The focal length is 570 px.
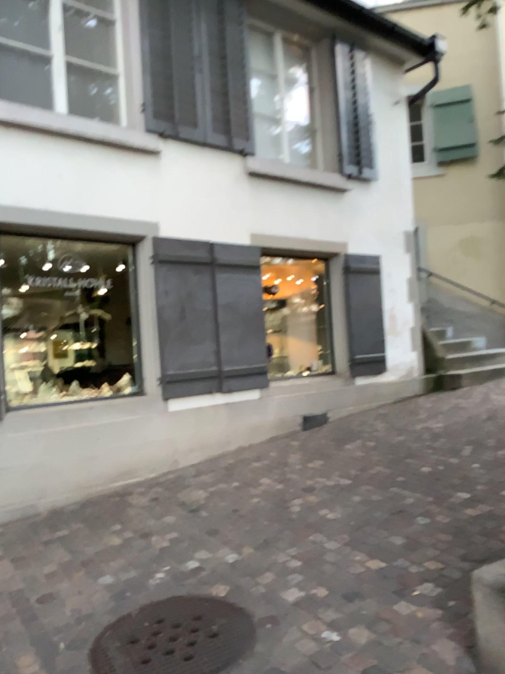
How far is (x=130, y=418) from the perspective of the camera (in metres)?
4.75

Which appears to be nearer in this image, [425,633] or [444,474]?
[425,633]

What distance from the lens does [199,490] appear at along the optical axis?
14.3 ft

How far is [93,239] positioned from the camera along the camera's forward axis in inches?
189

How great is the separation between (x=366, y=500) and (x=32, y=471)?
2.44 metres

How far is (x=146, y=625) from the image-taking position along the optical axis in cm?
255

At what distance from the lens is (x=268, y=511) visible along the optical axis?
12.6 feet

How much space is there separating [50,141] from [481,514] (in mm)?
4047

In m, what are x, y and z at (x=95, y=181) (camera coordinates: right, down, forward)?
(-1.29, -1.27, 4.63)

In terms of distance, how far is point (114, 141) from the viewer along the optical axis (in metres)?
4.60

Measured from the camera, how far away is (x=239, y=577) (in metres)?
2.96

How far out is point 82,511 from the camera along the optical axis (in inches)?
162

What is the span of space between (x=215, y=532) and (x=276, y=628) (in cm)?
118

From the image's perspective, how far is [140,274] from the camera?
4.87 metres

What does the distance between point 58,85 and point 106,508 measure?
321 centimetres

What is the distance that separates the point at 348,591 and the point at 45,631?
1396 millimetres

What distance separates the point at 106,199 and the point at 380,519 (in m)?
3.24

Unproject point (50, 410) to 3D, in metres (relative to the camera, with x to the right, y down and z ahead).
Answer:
(-1.54, 0.56, 4.32)

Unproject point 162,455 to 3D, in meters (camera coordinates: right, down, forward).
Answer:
(-0.78, 1.02, 4.88)
